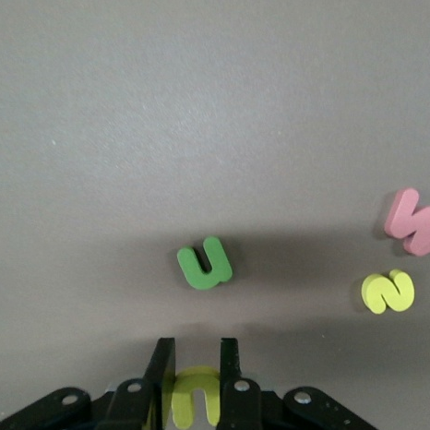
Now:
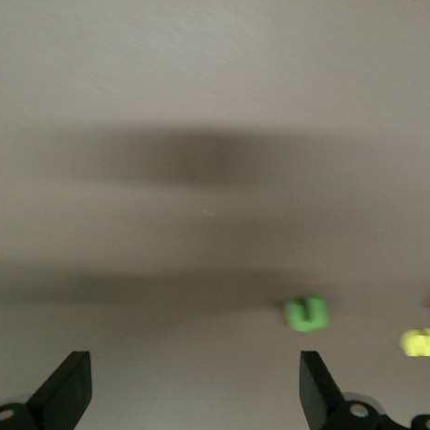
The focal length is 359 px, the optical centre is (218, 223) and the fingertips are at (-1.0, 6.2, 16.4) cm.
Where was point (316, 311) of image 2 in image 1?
[214, 255]
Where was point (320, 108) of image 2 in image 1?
out of view
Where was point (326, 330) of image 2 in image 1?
[242, 288]
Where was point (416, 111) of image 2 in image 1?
out of view
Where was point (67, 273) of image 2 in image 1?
out of view
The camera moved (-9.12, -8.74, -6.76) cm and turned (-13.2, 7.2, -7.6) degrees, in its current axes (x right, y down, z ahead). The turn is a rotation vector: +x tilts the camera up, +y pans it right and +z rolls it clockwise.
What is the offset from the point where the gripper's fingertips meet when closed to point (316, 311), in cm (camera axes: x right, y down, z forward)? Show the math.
Match in image 1: (214, 255)
Lens distortion: small
Without the rotation = (214, 255) rotated by (13.2, -7.2, 7.6) degrees = (170, 168)
Parallax in x = 170 - 316 = -146 px
Pixels from centre = 170 - 218 = -48 px
Depth = (focal length × move right - pixels from centre × move ahead) / parallax = (359 × (-9.12) - (-48) × (-6.76)) / (-146) = (-3274.08 - 324.48) / (-146) = -3598.56 / (-146) = 24.6 cm
Right of the camera = (x - centre x) × depth / focal length = (316 - 218) × 24.6 / 359 = 6.7 cm
Down from the camera = (y - centre y) × depth / focal length = (311 - 223) × 24.6 / 359 = 6.0 cm
From the fingertips = (right, down, depth) - fingertips = (6.7, 6.0, 24.6) - (-1.0, 6.2, 16.4) = (7.7, -0.2, 8.2) cm
Between the fingers? no
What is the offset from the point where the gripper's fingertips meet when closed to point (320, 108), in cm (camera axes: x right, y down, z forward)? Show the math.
Match in image 1: out of view, so can't triangulate
Depth ≈ 20.6 cm
Right of the camera = (x - centre x) × depth / focal length = (320 - 218) × 20.6 / 359 = 5.9 cm
Down from the camera = (y - centre y) × depth / focal length = (108 - 223) × 20.6 / 359 = -6.6 cm
From the fingertips = (right, down, depth) - fingertips = (5.9, -6.6, 20.6) - (-1.0, 6.2, 16.4) = (6.9, -12.8, 4.2) cm
Between the fingers? no
